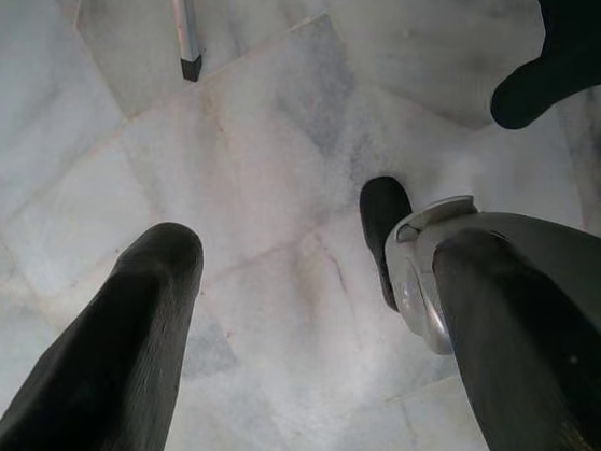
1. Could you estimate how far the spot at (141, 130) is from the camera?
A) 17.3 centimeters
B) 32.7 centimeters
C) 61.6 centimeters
C
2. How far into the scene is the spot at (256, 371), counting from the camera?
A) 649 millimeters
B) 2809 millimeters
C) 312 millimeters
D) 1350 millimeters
A
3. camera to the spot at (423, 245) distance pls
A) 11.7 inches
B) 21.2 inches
A
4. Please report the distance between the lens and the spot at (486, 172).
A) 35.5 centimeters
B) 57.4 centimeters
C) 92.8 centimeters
B
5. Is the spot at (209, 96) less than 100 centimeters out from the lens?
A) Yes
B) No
A
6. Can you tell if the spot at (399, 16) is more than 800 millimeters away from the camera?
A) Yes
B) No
B
